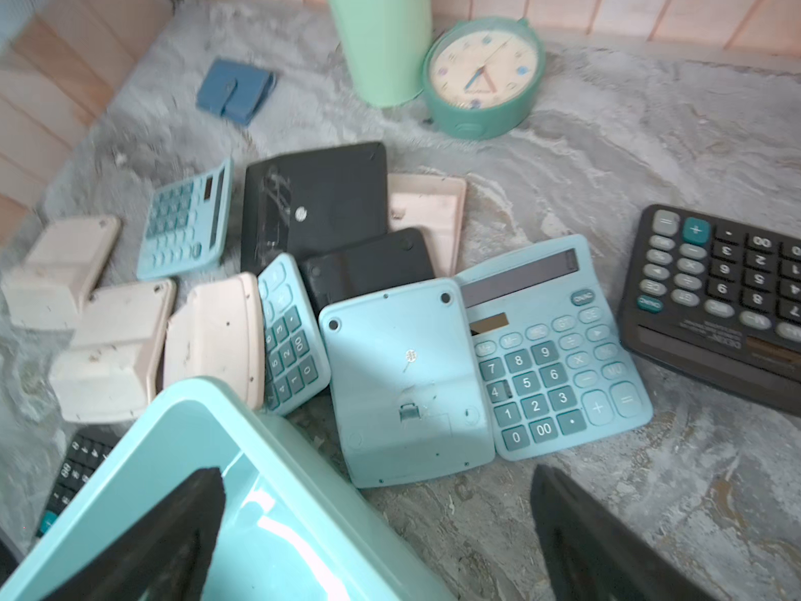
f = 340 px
With respect to the gripper tips, the lateral displacement of the face-up teal calculator near (564, 389) is 5.7 in to the right.
The off-center distance of the black calculator near (717, 314) from the gripper centerline is 9.9 in to the right.
Along the gripper's pointing direction, the face-up teal calculator near (564, 389) lies ahead of the fingertips by 5.8 in.
In the gripper's forward direction, the gap from the tips to the black calculator near (717, 314) measures 6.3 in.
